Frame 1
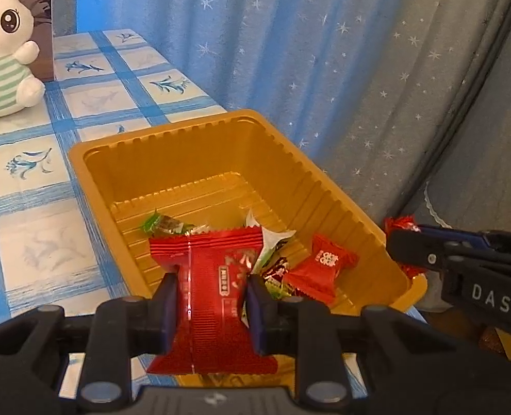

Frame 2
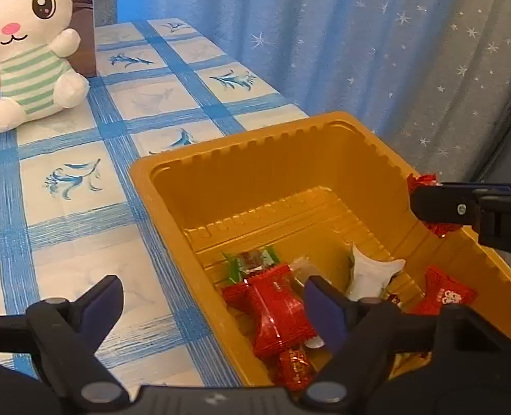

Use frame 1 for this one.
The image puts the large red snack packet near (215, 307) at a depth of 0.137 m.
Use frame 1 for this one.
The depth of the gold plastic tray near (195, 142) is 0.387 m.
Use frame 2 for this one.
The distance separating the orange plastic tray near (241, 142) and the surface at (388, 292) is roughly 0.165 m.
